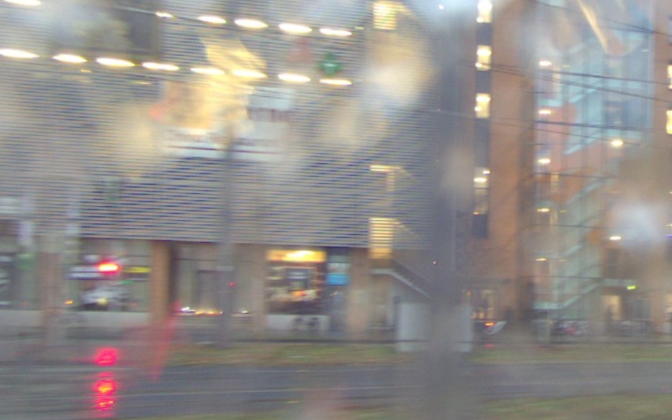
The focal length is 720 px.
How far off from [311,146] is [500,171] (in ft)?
45.4

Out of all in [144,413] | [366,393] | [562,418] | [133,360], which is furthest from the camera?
[133,360]

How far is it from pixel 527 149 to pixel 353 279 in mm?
15766

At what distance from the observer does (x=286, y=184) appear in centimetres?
4169

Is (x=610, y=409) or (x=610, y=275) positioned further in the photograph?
(x=610, y=275)

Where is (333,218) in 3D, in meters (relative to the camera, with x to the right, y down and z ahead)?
(-0.10, 0.47, 41.59)

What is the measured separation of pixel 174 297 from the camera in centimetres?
4362

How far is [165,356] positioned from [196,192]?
983 inches

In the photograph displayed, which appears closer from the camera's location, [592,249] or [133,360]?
[133,360]

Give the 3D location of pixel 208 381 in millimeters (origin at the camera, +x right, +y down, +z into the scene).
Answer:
(-2116, 2800, 12520)

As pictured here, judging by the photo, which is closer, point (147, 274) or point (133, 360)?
point (133, 360)

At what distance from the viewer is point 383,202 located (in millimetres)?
41687

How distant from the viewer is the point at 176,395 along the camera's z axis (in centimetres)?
1090

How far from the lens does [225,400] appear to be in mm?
10052

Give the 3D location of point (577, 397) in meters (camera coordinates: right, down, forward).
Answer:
(3.51, 2.62, 9.94)

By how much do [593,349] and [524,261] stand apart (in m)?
27.6

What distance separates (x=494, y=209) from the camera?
157ft

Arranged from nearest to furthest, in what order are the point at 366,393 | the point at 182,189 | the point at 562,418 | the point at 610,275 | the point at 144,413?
the point at 562,418 → the point at 144,413 → the point at 366,393 → the point at 182,189 → the point at 610,275

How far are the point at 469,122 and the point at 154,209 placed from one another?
39.1 meters

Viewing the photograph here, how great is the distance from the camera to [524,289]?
155 feet

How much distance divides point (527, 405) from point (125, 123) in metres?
35.9

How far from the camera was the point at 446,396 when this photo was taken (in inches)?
157

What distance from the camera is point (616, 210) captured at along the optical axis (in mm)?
44355
